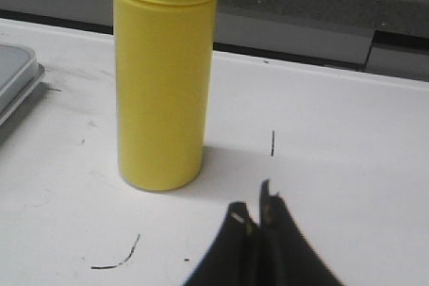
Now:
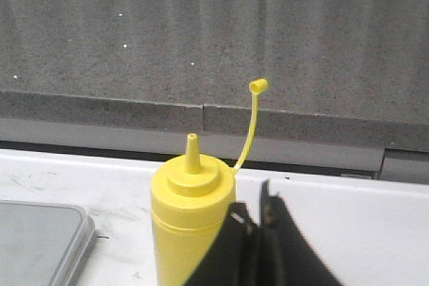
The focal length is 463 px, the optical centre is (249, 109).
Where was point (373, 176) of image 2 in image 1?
[358, 68]
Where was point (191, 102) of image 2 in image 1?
out of view
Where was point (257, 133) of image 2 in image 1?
[237, 6]
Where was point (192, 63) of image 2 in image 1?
out of view
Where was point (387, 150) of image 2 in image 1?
[376, 35]
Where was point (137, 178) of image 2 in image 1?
[98, 47]
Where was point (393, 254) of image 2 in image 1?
[379, 129]
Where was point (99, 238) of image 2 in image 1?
[49, 90]
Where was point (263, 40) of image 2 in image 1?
out of view
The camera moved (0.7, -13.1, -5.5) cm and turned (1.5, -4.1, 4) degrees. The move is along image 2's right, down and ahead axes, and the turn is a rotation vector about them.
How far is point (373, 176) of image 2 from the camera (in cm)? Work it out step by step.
In image 1: (358, 68)
Lens distortion: small
Without the rotation = (358, 68) rotated by (-1.5, 4.1, -4) degrees = (391, 71)
Shift in y = 71 - 176 = -105 px
Pixels from centre = 71 - 109 = -38 px
Depth = (focal length × move down - pixels from centre × move ahead) / shift = (463 × (-13.1) - (-38) × (-5.5)) / (-105) = (-6065.3 - 209) / (-105) = -6274.3 / (-105) = 59.8 cm
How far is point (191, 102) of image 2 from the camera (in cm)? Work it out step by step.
In image 1: out of view, so can't triangulate
Estimated depth ≈ 56.6 cm
